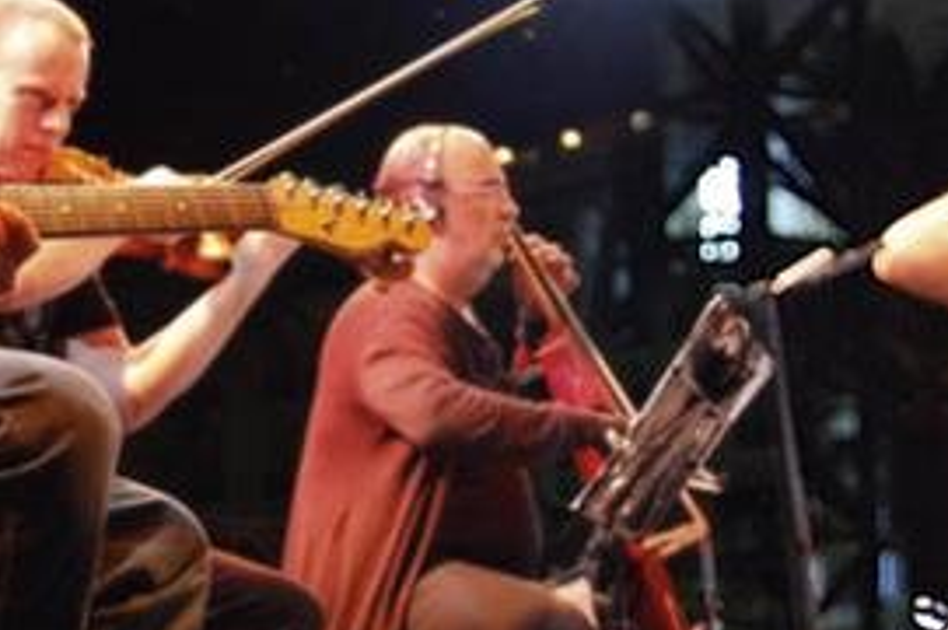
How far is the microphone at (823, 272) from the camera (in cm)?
489.5
